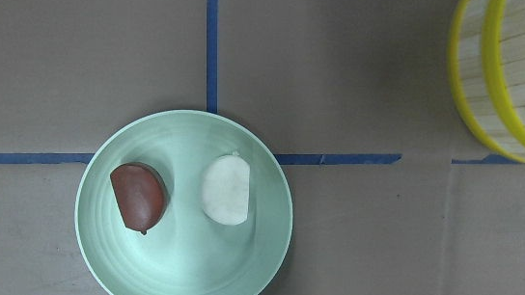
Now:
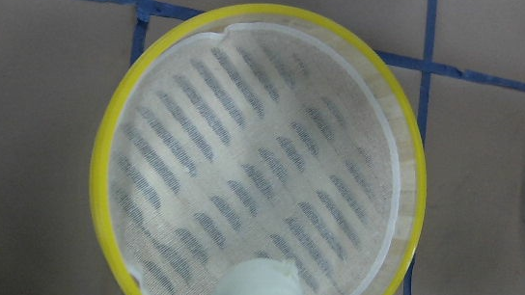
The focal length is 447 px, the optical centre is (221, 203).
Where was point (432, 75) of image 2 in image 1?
out of view
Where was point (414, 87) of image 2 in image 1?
out of view
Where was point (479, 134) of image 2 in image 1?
out of view
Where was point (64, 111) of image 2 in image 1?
out of view
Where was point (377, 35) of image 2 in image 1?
out of view
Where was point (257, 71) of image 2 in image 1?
out of view
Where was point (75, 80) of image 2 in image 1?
out of view
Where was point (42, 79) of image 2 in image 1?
out of view
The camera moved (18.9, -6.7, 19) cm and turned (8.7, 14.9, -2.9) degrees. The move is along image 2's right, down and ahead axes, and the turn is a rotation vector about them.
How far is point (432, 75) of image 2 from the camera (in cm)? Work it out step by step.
Same point in image 1: out of view, so can't triangulate
Depth ≈ 38.3 cm
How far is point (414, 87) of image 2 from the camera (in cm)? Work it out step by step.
Same point in image 1: out of view, so can't triangulate
Depth ≈ 37.7 cm
